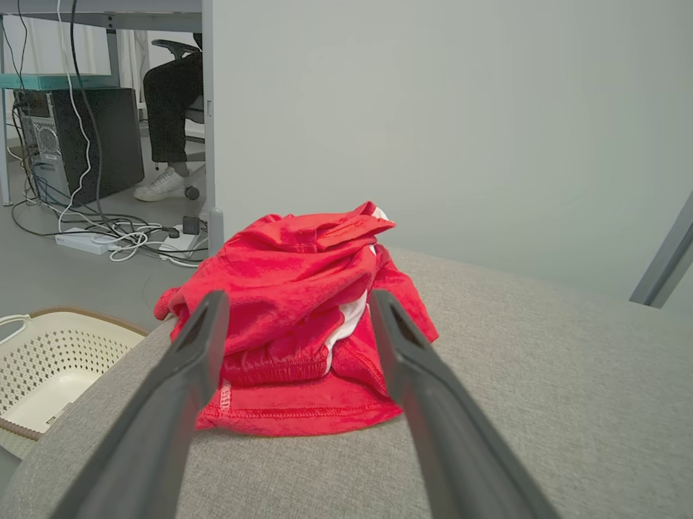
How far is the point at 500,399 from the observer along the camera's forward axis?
27.2 cm

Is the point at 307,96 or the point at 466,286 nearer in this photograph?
the point at 466,286

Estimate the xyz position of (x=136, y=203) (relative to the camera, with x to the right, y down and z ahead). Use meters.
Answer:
(-0.996, -0.270, 1.595)

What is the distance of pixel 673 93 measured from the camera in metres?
0.62

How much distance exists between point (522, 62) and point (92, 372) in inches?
40.04

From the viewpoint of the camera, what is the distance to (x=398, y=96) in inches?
28.48

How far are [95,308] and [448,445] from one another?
1098 millimetres

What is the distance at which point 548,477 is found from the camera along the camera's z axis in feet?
0.73

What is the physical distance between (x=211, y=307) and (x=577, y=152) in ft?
2.55

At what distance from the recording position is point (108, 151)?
61.97 inches

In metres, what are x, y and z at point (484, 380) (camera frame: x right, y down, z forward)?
(0.108, 0.096, 0.286)

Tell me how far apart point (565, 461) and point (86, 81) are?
6.179 ft

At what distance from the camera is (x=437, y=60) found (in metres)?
0.69

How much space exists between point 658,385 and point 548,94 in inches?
21.22

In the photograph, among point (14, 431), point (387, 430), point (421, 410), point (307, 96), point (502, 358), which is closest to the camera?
point (421, 410)

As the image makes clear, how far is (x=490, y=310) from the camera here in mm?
387

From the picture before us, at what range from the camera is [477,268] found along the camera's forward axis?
1.639 ft

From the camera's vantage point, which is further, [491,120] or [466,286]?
[491,120]

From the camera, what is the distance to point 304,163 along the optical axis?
823mm

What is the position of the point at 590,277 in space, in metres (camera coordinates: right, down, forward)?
(0.494, 0.038, 0.762)

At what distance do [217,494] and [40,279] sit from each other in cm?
118.0

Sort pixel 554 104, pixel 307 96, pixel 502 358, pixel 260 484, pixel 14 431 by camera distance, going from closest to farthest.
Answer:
pixel 260 484, pixel 502 358, pixel 14 431, pixel 554 104, pixel 307 96

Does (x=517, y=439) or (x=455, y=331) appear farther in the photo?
(x=455, y=331)
